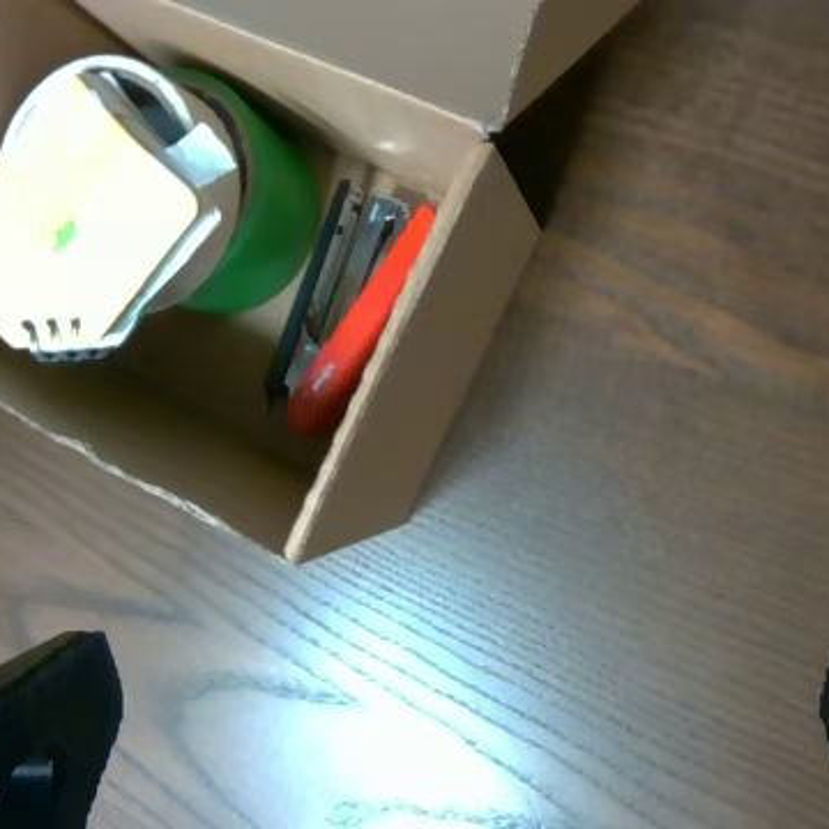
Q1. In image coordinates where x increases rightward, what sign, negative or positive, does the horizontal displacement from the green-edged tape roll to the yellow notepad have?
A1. Negative

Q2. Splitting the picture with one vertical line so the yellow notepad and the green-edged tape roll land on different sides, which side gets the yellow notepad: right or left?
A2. Left

